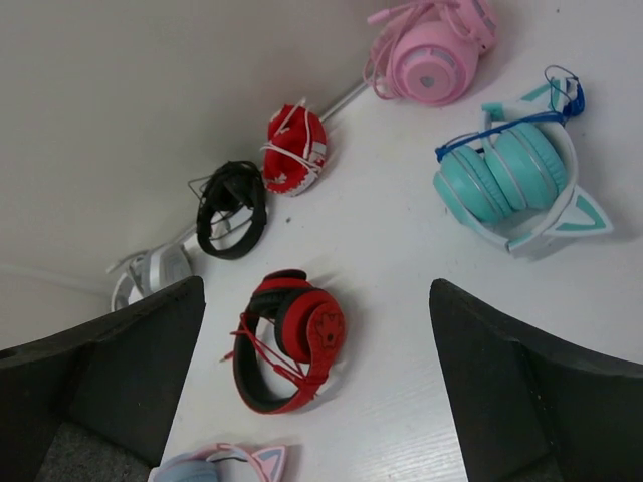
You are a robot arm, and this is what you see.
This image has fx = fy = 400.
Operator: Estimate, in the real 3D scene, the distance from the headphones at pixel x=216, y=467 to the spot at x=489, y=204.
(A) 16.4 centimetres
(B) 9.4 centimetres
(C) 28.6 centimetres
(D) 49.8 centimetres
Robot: (D)
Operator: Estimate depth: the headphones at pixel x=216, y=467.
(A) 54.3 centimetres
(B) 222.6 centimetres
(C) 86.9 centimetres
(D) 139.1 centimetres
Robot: (A)
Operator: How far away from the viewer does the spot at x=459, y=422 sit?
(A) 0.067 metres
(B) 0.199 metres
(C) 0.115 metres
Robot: (C)
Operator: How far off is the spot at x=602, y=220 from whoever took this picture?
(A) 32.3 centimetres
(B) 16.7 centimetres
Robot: (A)
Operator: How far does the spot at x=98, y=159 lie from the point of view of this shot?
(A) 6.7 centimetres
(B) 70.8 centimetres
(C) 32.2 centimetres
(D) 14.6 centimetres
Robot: (B)
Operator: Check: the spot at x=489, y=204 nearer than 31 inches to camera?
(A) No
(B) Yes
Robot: (B)
